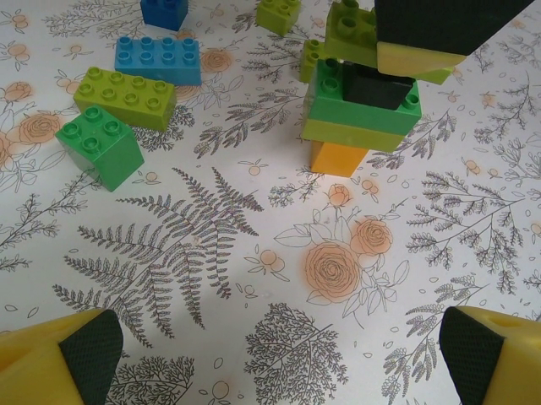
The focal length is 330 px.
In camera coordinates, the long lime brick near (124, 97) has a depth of 0.23 m.
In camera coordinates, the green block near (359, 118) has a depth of 0.19 m.
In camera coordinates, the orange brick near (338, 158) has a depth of 0.23 m.
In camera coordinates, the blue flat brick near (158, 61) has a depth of 0.25 m.
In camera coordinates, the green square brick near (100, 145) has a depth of 0.19 m.
